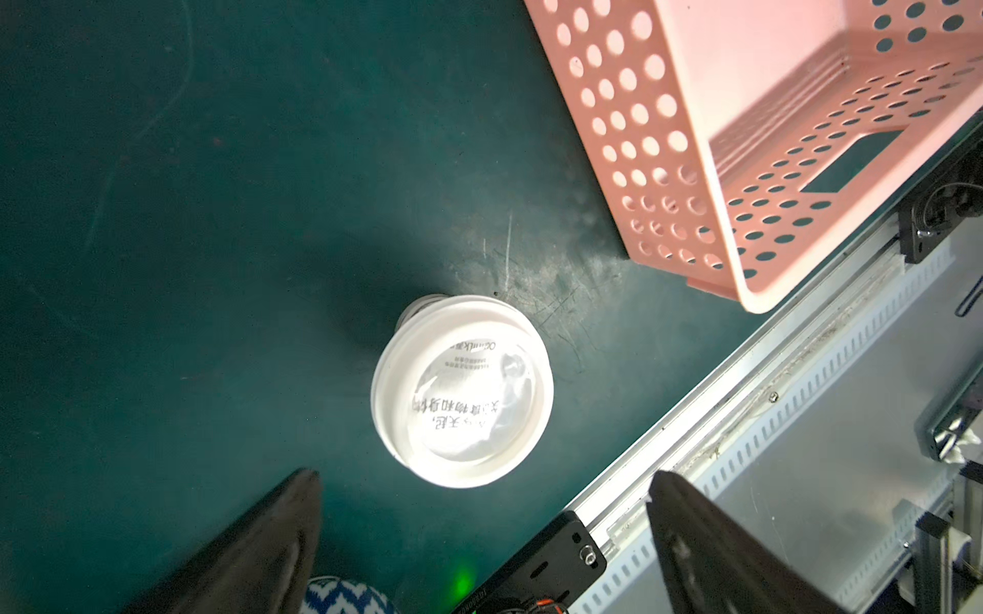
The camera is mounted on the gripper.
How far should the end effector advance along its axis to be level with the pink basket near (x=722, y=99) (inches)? 7.8in
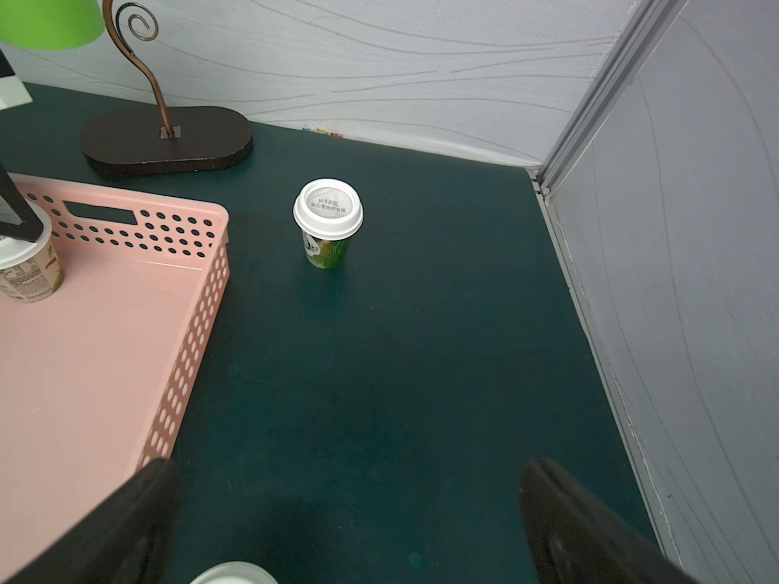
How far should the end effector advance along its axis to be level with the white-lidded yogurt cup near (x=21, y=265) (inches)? 8.3in
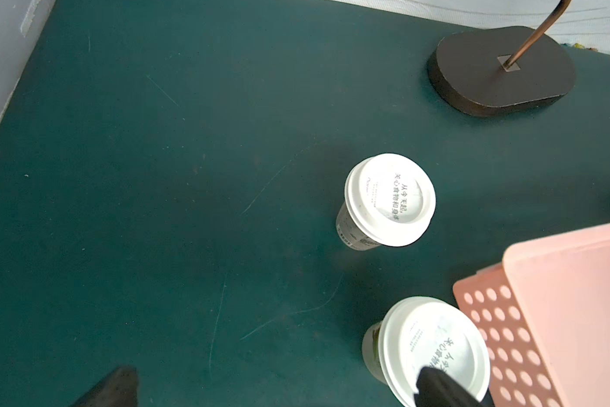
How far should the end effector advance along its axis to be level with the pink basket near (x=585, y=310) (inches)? 6.4in
